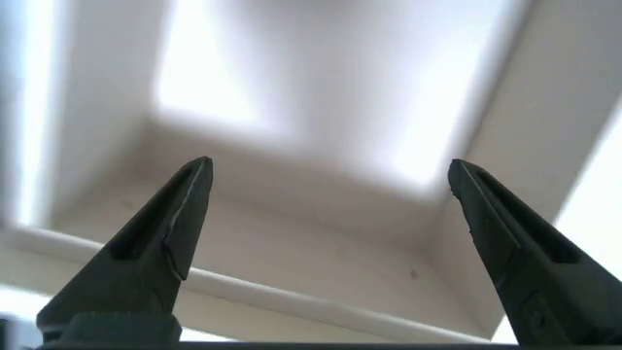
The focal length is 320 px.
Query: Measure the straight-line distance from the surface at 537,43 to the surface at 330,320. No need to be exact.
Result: Measured point to point, the surface at 537,43 and the surface at 330,320 are 28 cm apart.
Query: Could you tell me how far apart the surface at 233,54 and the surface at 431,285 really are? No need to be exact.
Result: Straight-line distance, the surface at 233,54 to the surface at 431,285: 29 cm.
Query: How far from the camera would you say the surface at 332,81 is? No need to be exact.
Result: The surface at 332,81 has a depth from the camera of 32 cm.
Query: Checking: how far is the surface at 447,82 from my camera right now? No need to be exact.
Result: The camera sees the surface at 447,82 at a depth of 32 cm.
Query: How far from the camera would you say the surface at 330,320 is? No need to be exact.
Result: The camera's distance to the surface at 330,320 comes out to 23 cm.
